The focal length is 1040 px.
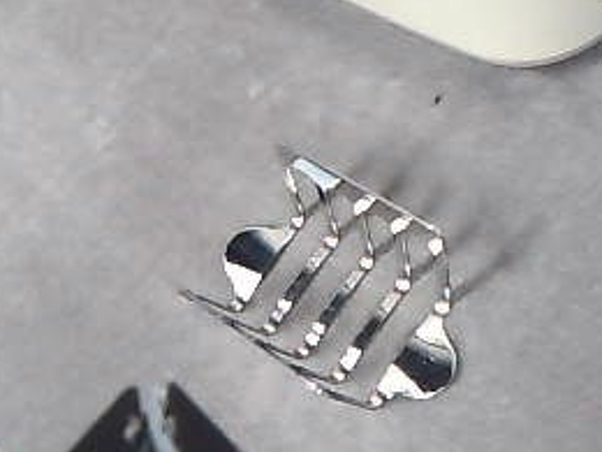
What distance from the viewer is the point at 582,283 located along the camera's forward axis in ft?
1.416

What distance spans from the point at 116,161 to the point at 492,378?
0.204 metres

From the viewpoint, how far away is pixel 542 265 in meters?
0.438

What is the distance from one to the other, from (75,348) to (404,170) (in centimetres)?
17.0

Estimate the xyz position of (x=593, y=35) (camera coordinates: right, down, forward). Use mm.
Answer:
(115, -76, 437)

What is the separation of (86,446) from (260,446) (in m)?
0.341

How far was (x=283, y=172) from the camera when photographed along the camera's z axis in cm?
48.1

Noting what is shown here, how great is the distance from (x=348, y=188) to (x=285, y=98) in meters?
0.059

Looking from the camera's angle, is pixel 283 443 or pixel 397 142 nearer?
pixel 283 443

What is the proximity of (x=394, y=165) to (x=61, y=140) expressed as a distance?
0.169m

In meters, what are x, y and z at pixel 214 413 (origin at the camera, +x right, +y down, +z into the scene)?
(-0.037, 0.081, 0.451)

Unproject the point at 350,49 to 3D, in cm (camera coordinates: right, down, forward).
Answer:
(2.3, -8.2, 49.3)

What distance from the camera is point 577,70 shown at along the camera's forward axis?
462 mm

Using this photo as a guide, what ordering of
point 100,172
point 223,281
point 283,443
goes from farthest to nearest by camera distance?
point 100,172 → point 223,281 → point 283,443

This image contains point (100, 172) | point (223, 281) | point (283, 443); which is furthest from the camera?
point (100, 172)

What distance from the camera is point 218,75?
0.507m

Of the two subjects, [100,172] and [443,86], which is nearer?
[443,86]

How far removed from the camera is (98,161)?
0.509 metres

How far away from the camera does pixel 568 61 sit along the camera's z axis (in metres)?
0.464

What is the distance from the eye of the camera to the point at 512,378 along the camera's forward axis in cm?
42.6

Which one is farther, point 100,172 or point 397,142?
point 100,172

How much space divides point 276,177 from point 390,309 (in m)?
0.082

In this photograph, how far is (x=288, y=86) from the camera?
495mm
